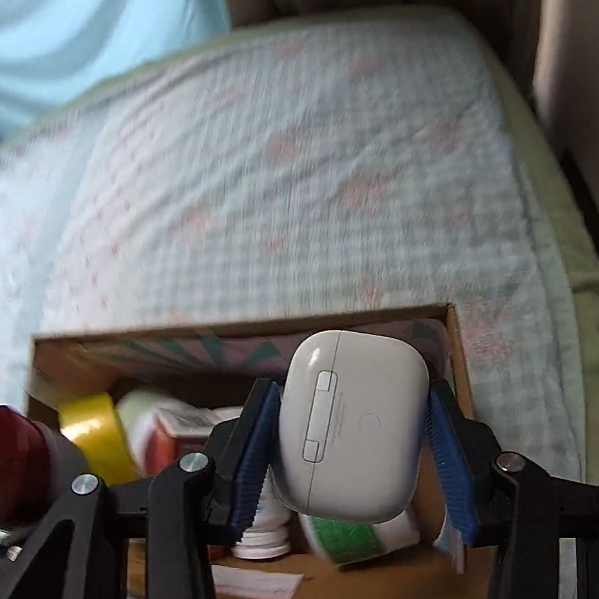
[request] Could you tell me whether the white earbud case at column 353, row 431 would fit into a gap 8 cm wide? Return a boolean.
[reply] true
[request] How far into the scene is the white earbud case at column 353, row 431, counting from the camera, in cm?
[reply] 10.0
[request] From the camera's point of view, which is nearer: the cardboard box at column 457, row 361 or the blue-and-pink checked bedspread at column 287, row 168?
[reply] cardboard box
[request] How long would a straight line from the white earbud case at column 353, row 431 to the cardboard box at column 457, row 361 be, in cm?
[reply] 8.8
